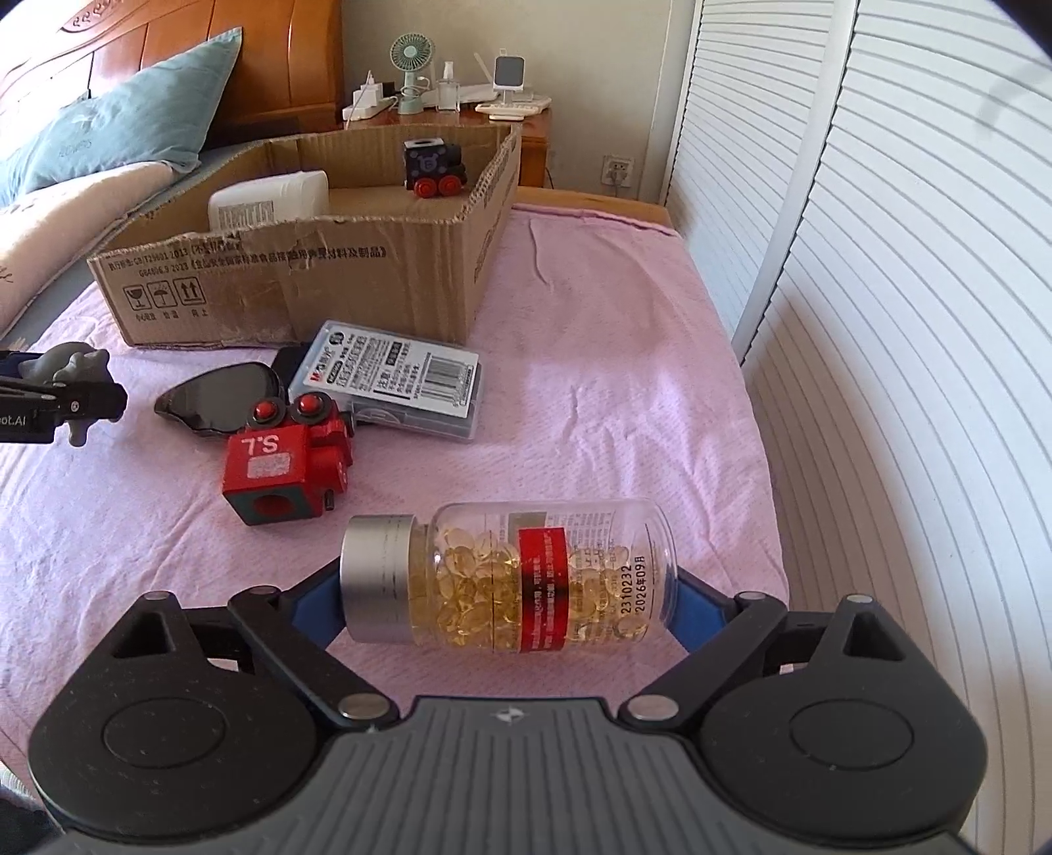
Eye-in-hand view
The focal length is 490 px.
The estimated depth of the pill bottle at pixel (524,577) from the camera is 4 inches.
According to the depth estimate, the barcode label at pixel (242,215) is 12 inches from the camera.
